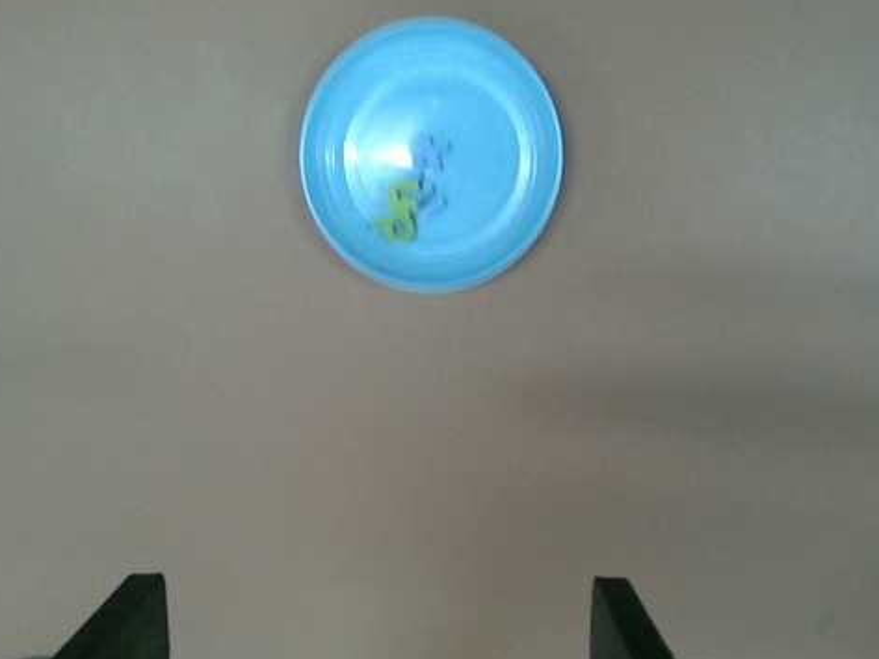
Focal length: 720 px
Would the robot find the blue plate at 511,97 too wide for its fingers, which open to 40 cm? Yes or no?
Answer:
No
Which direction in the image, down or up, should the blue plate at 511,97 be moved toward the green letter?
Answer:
Down
